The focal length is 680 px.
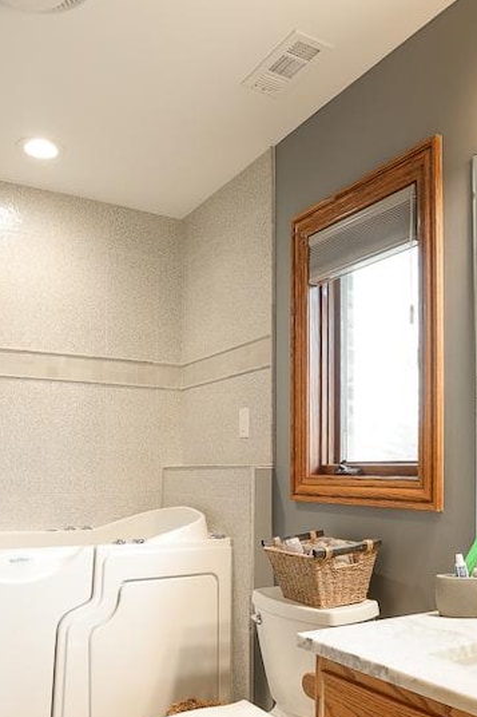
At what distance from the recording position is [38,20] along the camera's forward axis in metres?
2.05

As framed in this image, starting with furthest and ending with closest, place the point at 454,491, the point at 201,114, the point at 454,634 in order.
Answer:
1. the point at 201,114
2. the point at 454,491
3. the point at 454,634

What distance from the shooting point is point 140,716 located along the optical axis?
2.26 meters

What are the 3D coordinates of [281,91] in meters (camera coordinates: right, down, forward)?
(0.14, -0.85, 2.38)

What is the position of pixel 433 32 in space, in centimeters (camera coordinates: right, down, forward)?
(54, -87, 201)

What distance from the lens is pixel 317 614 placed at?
5.77 feet

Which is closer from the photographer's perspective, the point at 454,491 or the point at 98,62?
the point at 454,491

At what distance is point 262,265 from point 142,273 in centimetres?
83

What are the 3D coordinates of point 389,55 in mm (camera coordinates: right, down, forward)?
(451, -879, 2172)

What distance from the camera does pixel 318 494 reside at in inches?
87.9

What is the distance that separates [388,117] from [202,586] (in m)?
1.69

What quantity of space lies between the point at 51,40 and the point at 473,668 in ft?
6.60

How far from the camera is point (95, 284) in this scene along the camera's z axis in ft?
10.6

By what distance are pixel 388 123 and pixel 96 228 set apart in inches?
62.7

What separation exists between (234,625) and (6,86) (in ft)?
6.69

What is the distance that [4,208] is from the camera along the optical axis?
3.10 meters

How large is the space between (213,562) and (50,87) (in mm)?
1716

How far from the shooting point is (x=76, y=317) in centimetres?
316

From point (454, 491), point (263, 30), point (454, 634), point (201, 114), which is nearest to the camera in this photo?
point (454, 634)

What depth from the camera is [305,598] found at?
183cm

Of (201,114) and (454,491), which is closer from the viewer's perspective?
(454,491)

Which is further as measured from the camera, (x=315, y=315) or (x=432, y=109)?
(x=315, y=315)

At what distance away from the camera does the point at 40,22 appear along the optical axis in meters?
2.06
